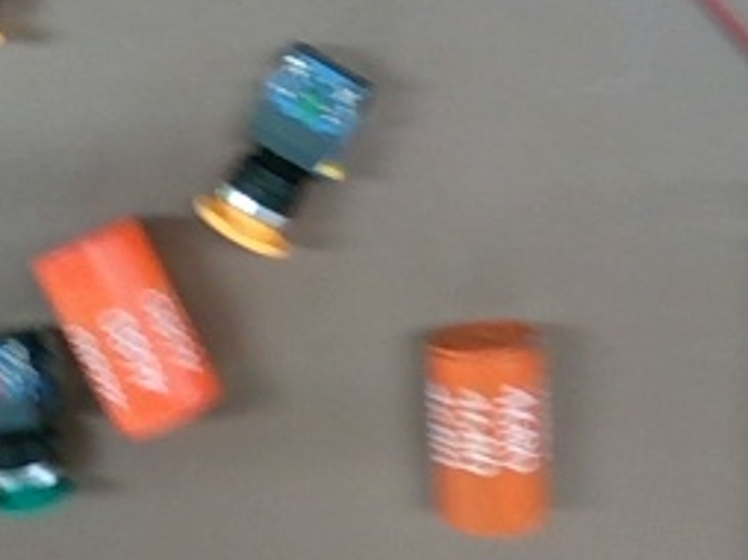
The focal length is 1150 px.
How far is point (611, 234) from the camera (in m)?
0.462
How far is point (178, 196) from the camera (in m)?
0.476
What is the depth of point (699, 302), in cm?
46.8
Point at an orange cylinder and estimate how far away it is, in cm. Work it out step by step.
Location: (136, 346)
Edges: (82, 238), (176, 425)
Size in the image = sqrt((176 - 82)**2 + (425 - 238)**2) = 209 px
True size ~ 8.3 cm
Depth = focal length * true size / size in the image = 1150 * 8.3 / 209 = 45.7 cm
